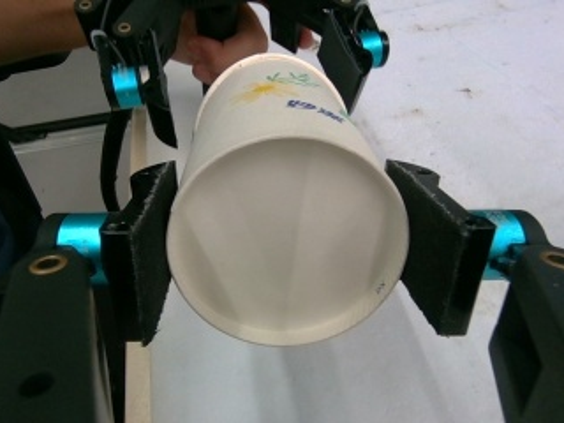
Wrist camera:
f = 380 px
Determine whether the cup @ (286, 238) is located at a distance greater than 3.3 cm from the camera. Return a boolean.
True

